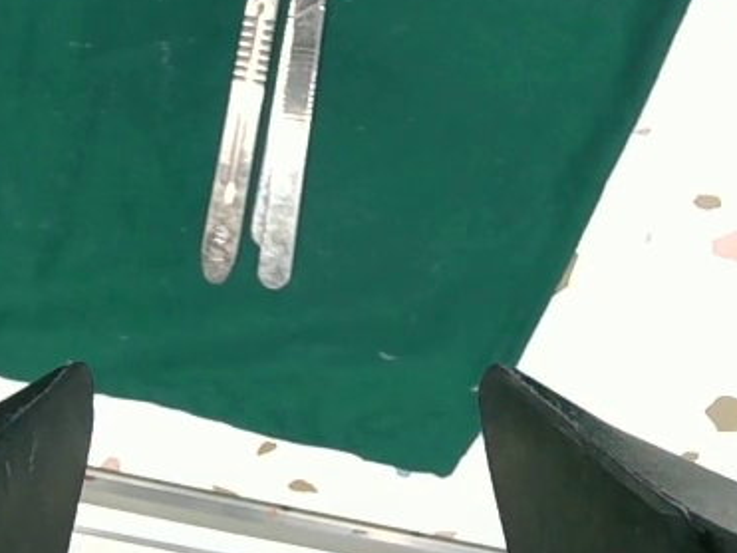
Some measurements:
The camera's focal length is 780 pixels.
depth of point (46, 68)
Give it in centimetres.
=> Approx. 23.1 cm.
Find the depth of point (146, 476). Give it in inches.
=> Approx. 12.5 in.
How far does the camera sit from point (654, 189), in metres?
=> Approx. 0.268 m.
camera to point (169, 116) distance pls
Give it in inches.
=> Approx. 9.5 in.
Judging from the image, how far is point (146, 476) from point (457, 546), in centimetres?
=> Approx. 13.9 cm.
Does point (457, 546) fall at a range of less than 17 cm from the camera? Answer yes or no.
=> No.
